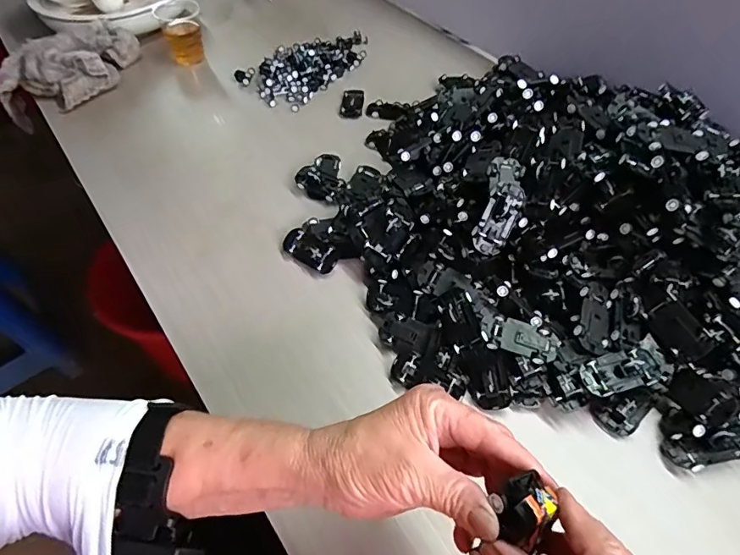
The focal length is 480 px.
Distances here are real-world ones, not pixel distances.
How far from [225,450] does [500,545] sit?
0.159m

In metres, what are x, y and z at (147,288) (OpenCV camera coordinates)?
(-0.238, 0.012, 0.510)

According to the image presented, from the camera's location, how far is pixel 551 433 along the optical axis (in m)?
0.392

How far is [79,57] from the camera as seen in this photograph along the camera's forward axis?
65.8 centimetres

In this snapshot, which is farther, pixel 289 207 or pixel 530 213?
pixel 289 207

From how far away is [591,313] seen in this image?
404mm

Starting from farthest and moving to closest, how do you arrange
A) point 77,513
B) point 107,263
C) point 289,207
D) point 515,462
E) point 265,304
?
point 107,263 > point 289,207 > point 265,304 > point 77,513 > point 515,462

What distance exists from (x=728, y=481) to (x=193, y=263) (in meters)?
0.517

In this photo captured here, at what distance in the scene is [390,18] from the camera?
80.2 centimetres

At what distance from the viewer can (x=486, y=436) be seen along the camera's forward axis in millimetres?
256

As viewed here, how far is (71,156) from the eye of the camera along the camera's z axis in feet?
2.004

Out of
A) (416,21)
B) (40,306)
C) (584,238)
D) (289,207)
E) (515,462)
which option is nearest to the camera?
(515,462)

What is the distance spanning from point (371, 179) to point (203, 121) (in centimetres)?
27.2

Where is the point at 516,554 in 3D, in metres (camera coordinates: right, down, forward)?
(0.068, 0.129, 0.221)

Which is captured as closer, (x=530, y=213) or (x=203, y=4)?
(x=530, y=213)

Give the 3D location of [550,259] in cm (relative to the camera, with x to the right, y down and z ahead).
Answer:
(16.6, -1.7, 43.7)

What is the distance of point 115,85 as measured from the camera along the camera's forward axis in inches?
26.81

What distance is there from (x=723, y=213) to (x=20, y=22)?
997 millimetres

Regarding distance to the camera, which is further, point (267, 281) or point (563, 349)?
point (267, 281)

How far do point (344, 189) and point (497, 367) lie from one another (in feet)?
0.871

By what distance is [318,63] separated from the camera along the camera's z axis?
0.691m

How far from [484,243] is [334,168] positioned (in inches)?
9.06

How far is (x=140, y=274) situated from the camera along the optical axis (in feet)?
1.707
